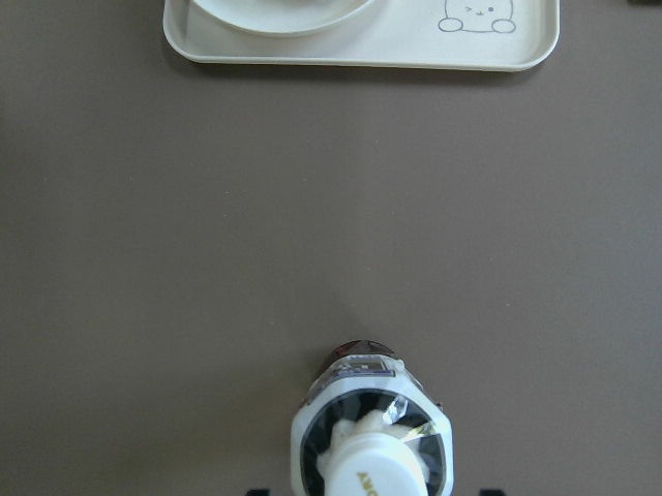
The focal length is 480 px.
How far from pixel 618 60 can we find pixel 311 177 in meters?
0.254

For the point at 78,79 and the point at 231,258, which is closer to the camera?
the point at 231,258

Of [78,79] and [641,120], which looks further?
[78,79]

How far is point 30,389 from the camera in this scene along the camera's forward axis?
0.358 meters

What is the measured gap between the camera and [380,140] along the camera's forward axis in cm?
37.0

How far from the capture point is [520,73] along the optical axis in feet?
1.219

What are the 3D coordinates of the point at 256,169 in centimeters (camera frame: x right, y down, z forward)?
(-5.9, -6.0, 37.2)

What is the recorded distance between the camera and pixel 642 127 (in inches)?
14.19

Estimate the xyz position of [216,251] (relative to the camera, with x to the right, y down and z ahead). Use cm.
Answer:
(-8.8, 0.4, 36.5)

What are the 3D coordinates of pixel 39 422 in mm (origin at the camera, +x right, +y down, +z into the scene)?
(-218, 131, 354)

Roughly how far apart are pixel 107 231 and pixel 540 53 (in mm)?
362

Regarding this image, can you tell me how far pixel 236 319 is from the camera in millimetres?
357

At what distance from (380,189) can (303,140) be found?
2.82 inches

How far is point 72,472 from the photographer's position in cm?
34.8

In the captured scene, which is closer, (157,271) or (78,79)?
(157,271)

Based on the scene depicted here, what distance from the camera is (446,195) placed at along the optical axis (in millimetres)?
361

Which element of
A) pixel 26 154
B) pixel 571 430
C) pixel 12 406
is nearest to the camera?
pixel 571 430

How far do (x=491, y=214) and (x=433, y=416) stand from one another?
214 millimetres

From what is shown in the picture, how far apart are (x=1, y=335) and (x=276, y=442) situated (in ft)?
0.744

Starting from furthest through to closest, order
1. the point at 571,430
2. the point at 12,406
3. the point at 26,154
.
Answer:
the point at 26,154 → the point at 12,406 → the point at 571,430

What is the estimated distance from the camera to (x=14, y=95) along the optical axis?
1.288 feet

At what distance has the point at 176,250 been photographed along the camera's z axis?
1.204 feet

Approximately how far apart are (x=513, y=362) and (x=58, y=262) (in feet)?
1.150
